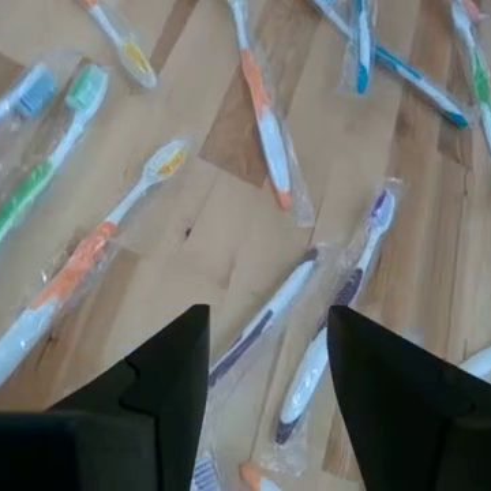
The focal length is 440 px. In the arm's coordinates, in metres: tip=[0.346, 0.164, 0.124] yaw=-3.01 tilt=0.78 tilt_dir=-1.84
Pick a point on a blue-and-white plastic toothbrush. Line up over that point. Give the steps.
Blue-and-white plastic toothbrush: at (26, 100)
Spot straight below the gripper: (153, 367)
Gap right in the image ≈ -0.080 m
Gap up in the image ≈ 0.135 m
Image right, in the arm's axes = (cos(yaw), sin(yaw)) = (cos(-3.01), sin(-3.01)) = (-0.991, -0.131)
Image up, in the arm's axes = (-sin(yaw), cos(yaw)) = (0.131, -0.991)
Move = gap right × image right + gap up × image up = -0.080 × (-0.991, -0.131) + 0.135 × (0.131, -0.991) = (0.097, -0.123) m
New position = tip + move = (0.346, 0.164) + (0.097, -0.123) = (0.443, 0.041) m
Distance to move = √(0.097² + (-0.123)²) = 0.157 m
Lined up before the move (within 0.02 m)? 0.157 ≥ 0.02, so no
